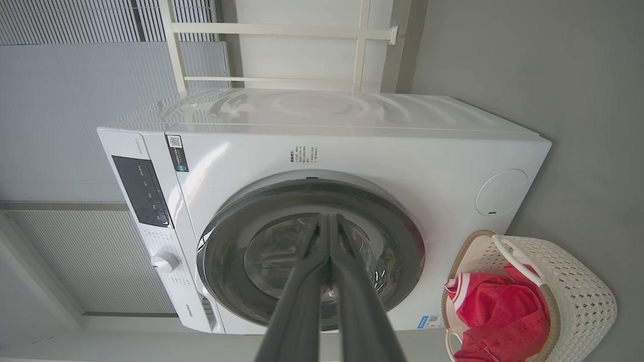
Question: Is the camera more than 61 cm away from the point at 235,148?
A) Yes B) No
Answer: B)

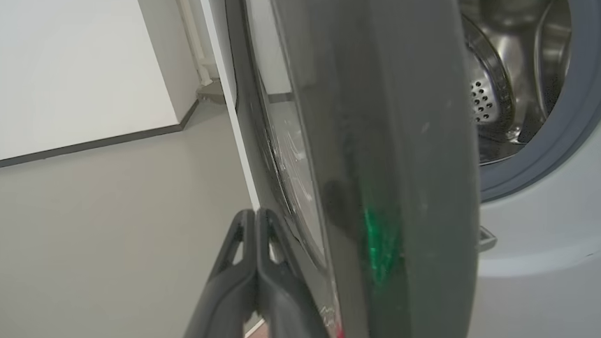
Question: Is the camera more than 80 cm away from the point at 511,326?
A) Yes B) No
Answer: B)

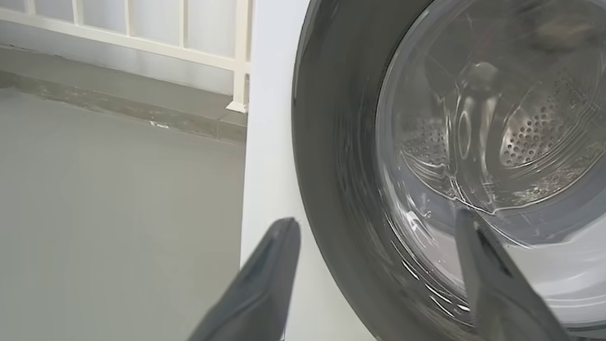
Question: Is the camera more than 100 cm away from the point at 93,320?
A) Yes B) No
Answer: B)

